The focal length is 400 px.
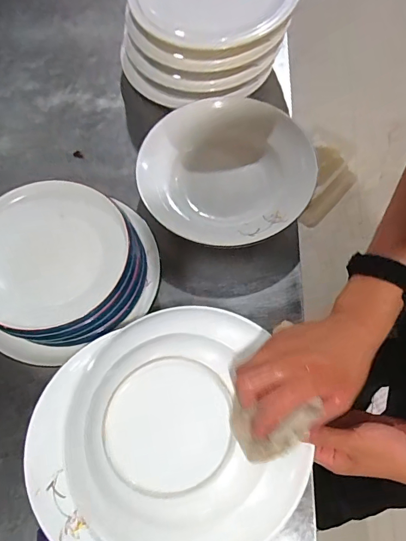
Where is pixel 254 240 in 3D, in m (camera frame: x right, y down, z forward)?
(0.085, -0.041, 0.658)

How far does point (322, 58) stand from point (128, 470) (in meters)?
1.972

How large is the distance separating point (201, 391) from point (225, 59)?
1.964 feet

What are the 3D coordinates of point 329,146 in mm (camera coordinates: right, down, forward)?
(549, -503, 1794)

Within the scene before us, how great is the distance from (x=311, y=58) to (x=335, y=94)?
18.1 centimetres

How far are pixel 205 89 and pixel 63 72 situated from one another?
1.092ft

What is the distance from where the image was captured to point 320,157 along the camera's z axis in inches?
70.39

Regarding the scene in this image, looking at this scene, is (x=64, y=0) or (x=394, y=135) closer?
(x=64, y=0)

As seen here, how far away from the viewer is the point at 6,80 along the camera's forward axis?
93.4 centimetres

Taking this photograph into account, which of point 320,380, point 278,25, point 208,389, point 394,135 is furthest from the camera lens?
point 394,135

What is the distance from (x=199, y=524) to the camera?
370 millimetres

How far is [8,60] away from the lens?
3.130 feet

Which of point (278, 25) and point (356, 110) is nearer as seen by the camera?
point (278, 25)

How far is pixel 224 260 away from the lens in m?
0.700

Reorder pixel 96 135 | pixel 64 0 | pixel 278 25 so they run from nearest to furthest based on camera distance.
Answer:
pixel 278 25 → pixel 96 135 → pixel 64 0

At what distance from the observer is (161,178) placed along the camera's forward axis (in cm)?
73.7

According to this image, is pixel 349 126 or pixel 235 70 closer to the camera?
pixel 235 70

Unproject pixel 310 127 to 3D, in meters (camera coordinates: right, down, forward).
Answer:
(0.463, -0.577, 1.794)

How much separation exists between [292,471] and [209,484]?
9.0cm

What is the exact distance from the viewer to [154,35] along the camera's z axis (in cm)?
76.4

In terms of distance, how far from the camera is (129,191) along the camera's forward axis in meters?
0.802

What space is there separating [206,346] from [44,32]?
34.53 inches

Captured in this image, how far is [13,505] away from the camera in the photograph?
53.9cm
